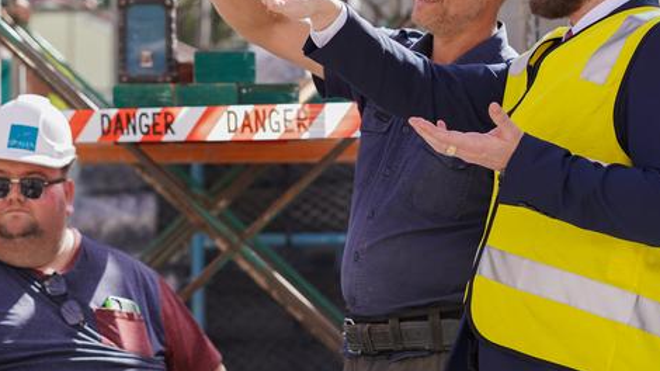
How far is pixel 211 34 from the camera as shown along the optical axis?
33.4 m

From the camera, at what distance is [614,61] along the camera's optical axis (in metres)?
5.49

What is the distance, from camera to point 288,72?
12.0 metres

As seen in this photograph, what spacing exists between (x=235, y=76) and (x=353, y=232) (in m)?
3.85

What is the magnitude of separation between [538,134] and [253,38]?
2239 millimetres

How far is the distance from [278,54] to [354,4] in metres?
18.9

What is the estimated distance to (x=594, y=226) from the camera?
5262 mm

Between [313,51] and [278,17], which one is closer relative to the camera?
[313,51]

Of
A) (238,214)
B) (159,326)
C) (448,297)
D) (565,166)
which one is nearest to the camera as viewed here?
(565,166)

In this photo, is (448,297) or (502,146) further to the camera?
(448,297)

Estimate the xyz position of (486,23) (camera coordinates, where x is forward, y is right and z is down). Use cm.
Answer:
(753, 38, -40)

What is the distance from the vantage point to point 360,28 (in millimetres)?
5886

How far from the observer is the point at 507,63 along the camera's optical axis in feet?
22.9

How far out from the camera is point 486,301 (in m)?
5.73

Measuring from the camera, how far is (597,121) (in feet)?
18.1

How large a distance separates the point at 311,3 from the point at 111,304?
128 inches

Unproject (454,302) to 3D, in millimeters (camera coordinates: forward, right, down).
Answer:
(7133, 289, 272)

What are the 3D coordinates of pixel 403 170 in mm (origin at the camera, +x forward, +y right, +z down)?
(7136, 171, -34)

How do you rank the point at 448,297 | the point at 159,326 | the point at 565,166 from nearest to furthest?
the point at 565,166 < the point at 448,297 < the point at 159,326

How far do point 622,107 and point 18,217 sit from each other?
12.2 ft

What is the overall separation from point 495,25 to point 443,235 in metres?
0.73

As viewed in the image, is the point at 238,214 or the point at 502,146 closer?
the point at 502,146

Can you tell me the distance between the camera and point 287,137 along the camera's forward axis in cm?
1035
